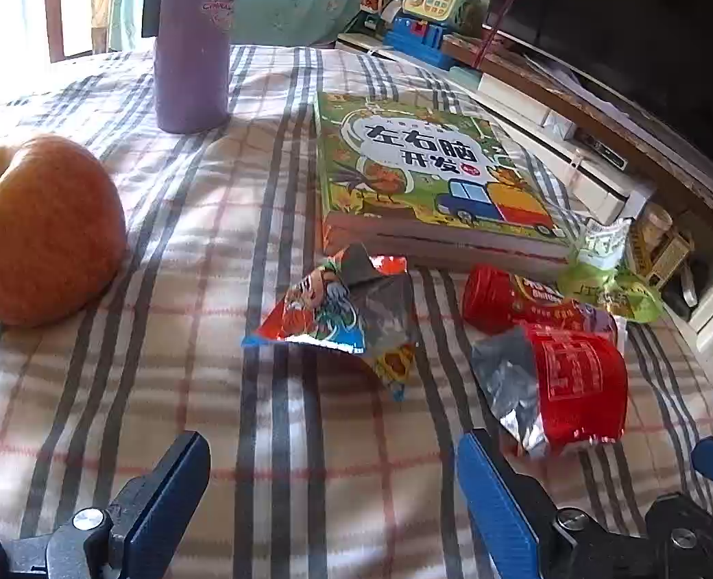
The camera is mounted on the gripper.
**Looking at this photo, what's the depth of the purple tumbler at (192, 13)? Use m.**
0.237 m.

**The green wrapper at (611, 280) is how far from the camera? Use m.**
0.236 m.

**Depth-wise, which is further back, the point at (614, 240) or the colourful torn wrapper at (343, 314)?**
The point at (614, 240).

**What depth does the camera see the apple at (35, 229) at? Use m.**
0.132 m.

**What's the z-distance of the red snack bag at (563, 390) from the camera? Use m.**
0.143 m.

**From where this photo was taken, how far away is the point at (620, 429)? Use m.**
0.145 m.

